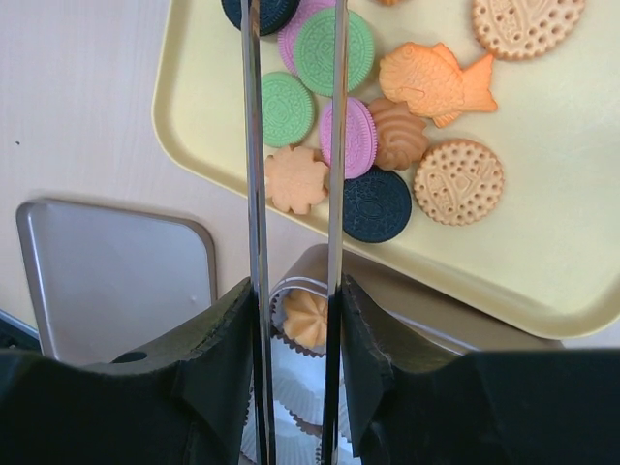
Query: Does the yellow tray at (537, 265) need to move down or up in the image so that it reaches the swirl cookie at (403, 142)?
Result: Up
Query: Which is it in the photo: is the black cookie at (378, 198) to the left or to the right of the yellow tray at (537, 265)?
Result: Left
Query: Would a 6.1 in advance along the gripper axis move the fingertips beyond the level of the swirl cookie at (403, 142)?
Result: Yes
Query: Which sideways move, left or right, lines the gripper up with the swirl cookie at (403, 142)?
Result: Right
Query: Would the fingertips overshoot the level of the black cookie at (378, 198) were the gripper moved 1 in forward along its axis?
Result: No
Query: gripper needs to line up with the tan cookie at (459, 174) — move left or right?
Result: Right
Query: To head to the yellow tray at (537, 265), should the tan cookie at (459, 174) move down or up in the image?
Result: Down
